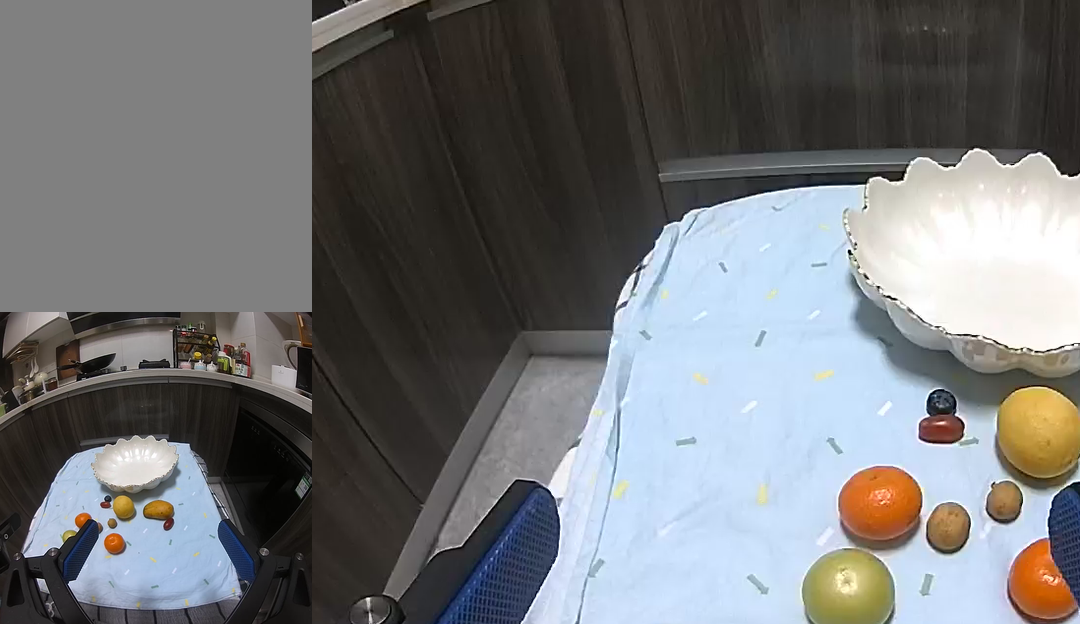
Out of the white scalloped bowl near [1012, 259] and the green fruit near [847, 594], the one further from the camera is the white scalloped bowl.
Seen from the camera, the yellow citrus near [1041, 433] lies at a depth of 30 centimetres.
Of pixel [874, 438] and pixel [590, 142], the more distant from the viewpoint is pixel [590, 142].
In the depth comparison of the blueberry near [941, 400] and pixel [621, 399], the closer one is the blueberry near [941, 400].
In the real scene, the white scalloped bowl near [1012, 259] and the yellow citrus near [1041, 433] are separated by 24 centimetres, point to point.
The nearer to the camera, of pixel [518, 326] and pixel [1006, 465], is pixel [1006, 465].
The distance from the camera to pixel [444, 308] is 100 centimetres.
